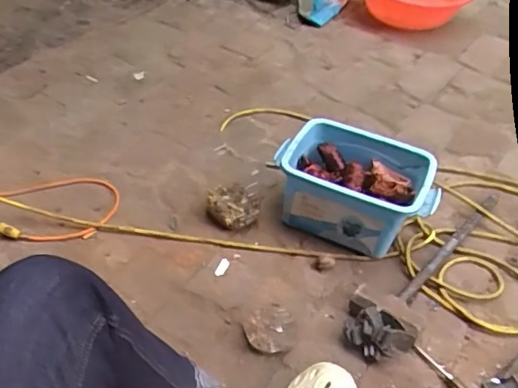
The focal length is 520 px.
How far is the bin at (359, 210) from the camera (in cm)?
100.2
